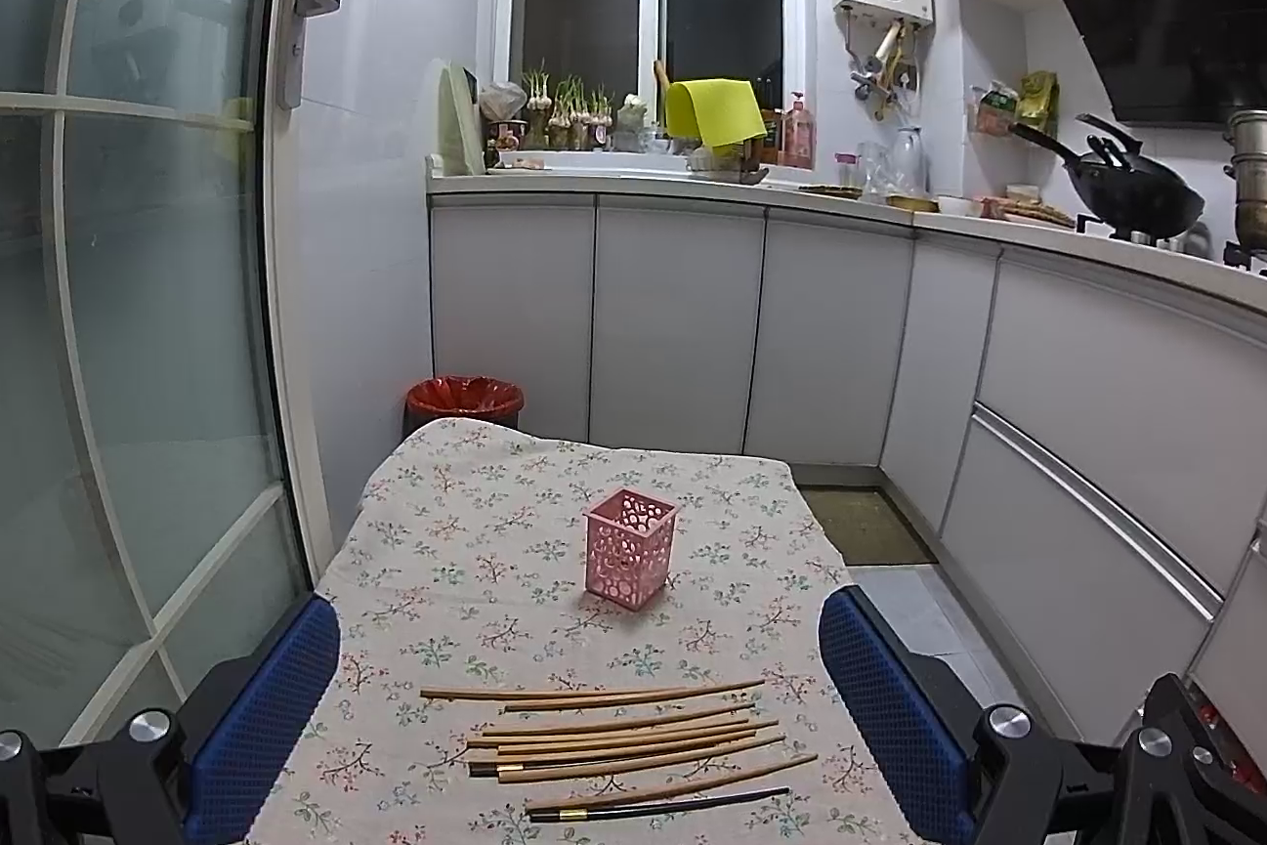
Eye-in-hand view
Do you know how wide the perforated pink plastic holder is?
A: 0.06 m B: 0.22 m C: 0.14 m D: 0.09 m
D
